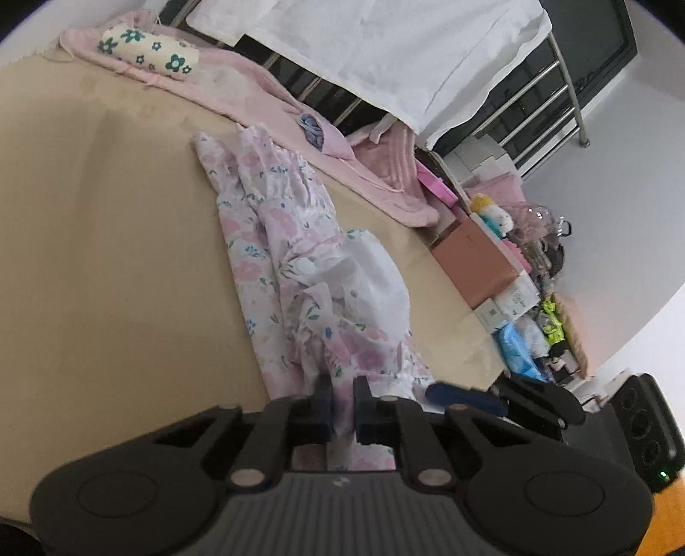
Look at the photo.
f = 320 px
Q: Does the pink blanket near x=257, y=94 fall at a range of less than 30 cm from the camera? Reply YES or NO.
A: NO
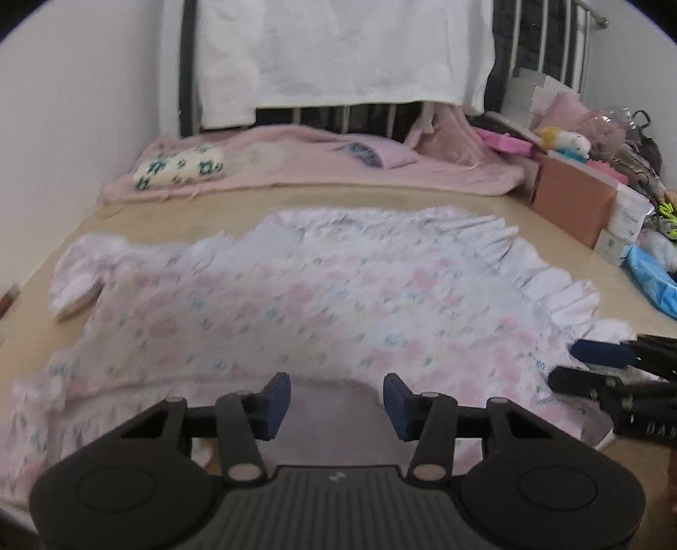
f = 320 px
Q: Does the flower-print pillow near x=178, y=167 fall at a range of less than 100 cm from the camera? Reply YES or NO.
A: YES
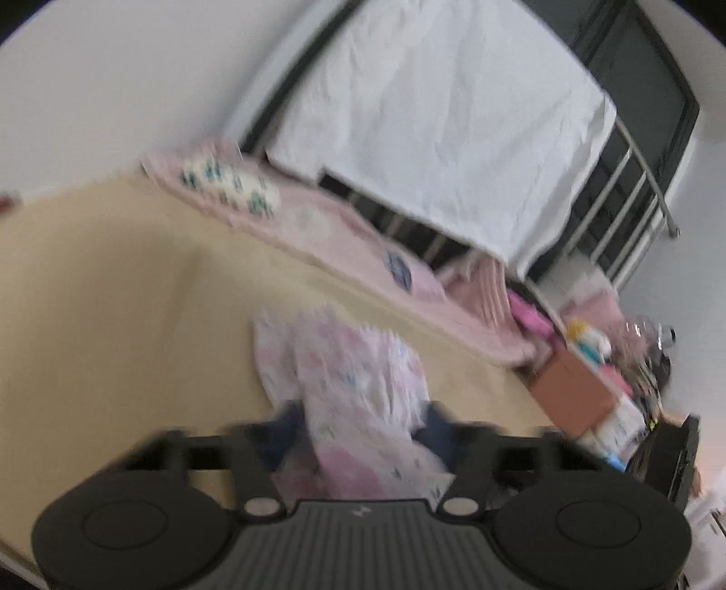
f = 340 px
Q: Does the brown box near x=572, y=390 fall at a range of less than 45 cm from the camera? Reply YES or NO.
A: NO
